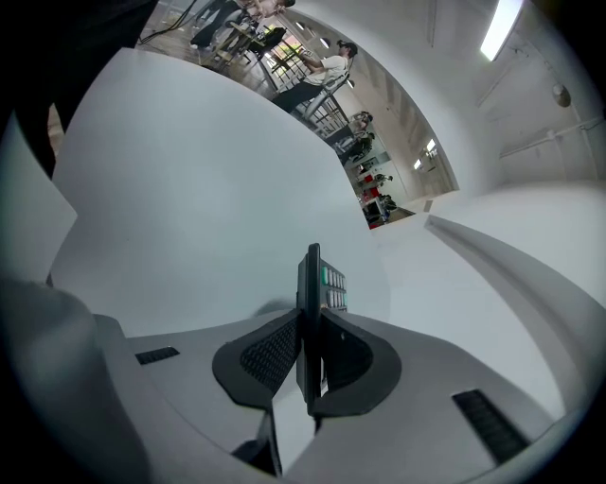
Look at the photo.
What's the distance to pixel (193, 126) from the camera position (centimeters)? 13.9
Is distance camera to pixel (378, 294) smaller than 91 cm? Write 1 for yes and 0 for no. 1
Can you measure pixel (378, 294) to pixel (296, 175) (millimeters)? 542
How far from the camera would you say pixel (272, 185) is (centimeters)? 23.4
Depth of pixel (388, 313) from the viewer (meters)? 0.613
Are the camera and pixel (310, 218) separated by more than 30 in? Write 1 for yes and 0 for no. 0
